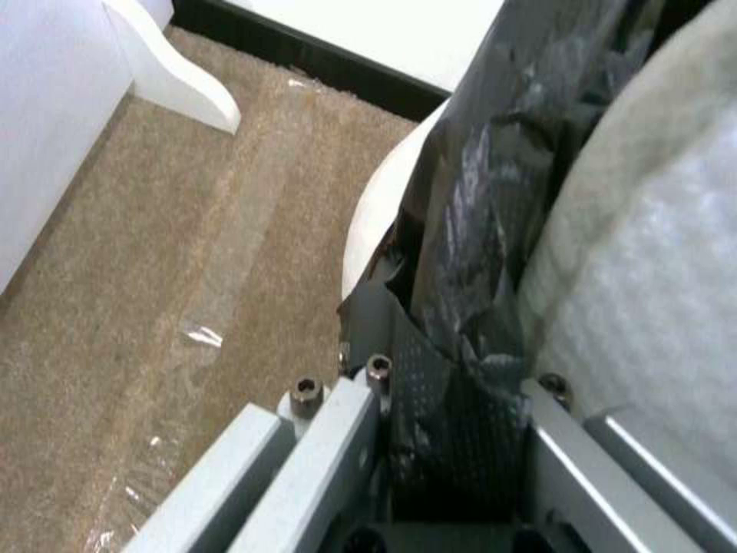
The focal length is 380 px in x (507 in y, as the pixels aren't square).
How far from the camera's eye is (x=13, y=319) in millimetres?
373

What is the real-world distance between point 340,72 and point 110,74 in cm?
27.8

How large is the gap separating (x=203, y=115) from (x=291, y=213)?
0.152m

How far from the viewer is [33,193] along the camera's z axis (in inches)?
14.72

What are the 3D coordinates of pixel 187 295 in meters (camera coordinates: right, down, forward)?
(-0.198, 0.016, 0.409)

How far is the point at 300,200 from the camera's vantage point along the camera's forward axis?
468 mm

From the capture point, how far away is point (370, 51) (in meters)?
0.491

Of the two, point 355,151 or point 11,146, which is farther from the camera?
point 355,151

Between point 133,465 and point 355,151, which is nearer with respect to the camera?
point 133,465

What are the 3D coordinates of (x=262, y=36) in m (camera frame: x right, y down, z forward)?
(-0.145, -0.248, 0.513)

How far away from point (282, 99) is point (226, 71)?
86 millimetres

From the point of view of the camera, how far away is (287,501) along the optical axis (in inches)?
2.56

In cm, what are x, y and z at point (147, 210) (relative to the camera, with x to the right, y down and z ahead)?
(-25.8, -5.7, 43.5)

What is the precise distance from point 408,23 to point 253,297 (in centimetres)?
30.4

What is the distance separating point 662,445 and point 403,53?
18.46 inches

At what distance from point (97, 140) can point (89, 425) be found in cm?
25.5

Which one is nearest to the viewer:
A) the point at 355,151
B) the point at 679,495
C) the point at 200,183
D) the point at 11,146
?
the point at 679,495

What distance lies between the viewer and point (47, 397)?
0.355 m

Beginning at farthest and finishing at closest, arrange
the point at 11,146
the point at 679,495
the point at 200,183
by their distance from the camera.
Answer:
the point at 200,183
the point at 11,146
the point at 679,495

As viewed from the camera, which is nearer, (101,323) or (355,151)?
(101,323)

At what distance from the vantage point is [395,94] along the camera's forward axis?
0.516m

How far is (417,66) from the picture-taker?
0.487m

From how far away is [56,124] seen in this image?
0.383m
